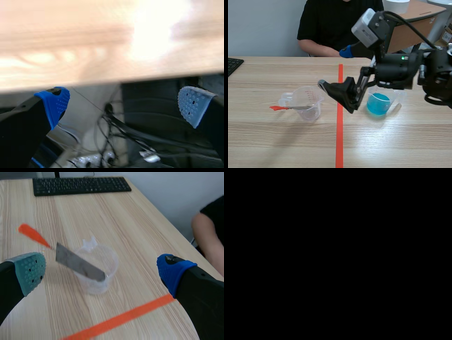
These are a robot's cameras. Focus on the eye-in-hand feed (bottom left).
nearer of pixel [212, 224] and pixel [25, 311]:
pixel [25, 311]
depth to the strip near [120, 319] (centimetres):
29.2
measured depth of pixel [186, 325] (centimetres):
30.3
pixel [196, 206] depth (centimetres):
74.4
pixel [155, 329] camera distance (centimetres):
29.0
pixel [149, 279] distance from lens (centimetres):
36.5
